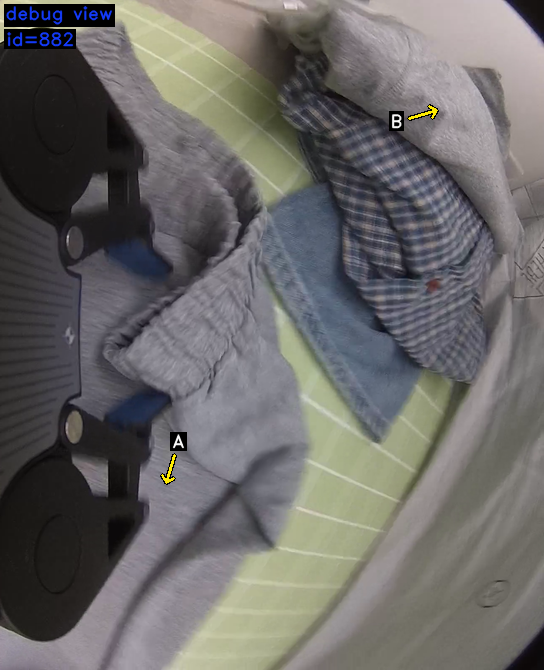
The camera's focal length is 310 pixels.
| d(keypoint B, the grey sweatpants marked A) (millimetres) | 278 |
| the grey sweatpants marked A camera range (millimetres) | 163 |
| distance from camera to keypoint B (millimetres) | 128 |
